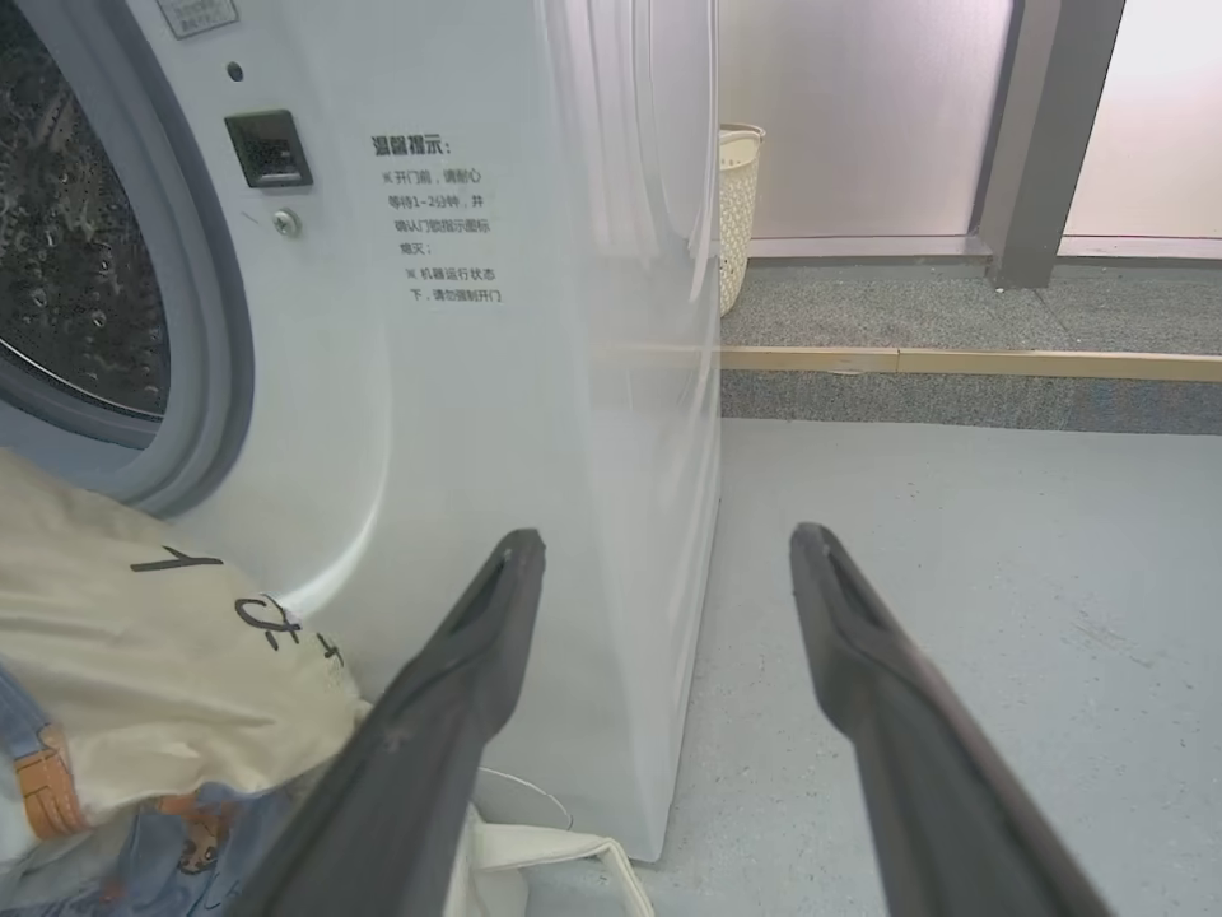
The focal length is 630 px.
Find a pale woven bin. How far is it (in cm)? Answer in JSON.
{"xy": [740, 135], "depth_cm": 76.7}
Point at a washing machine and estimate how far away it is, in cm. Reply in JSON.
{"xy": [288, 269], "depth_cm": 21.8}
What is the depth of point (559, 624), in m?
0.28
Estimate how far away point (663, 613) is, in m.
0.38
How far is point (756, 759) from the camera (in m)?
0.52
